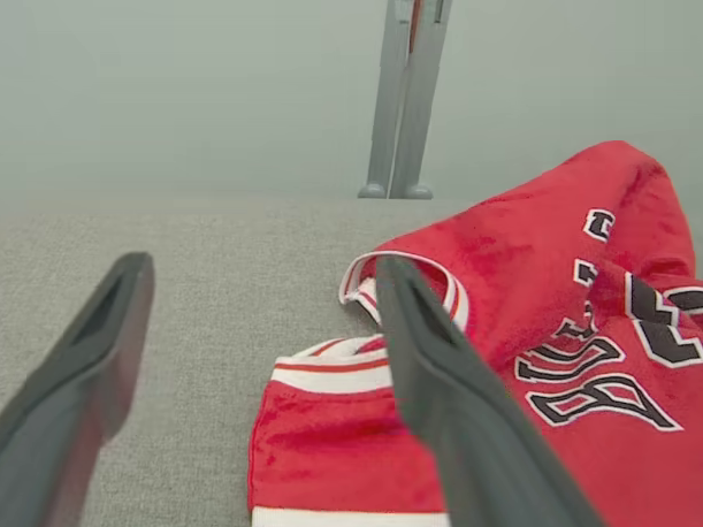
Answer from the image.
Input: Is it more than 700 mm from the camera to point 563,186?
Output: no
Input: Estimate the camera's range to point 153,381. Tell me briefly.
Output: It's about 291 mm away.
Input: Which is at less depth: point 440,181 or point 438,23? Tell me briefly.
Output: That's point 438,23.
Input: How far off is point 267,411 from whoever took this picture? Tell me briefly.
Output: Somewhere near 266 mm.
